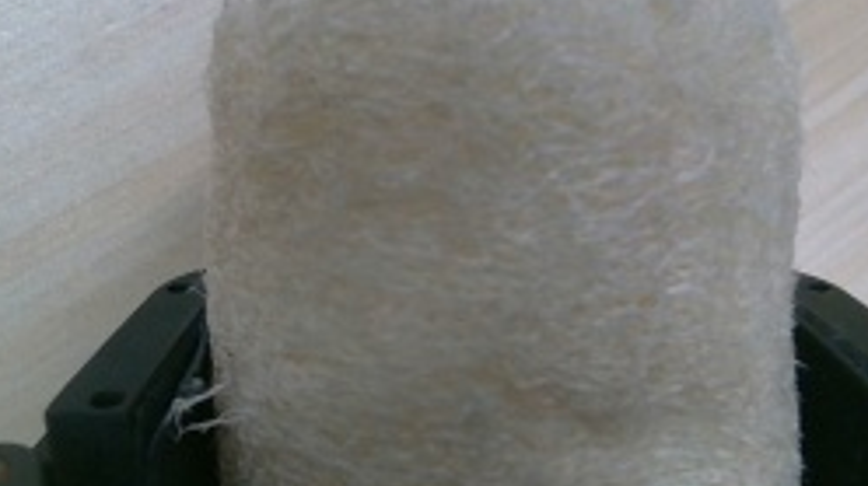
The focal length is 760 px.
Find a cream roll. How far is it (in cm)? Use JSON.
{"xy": [509, 354], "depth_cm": 6.5}
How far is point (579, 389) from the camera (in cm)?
6.5
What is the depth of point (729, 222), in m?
0.066
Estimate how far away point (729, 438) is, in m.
0.067
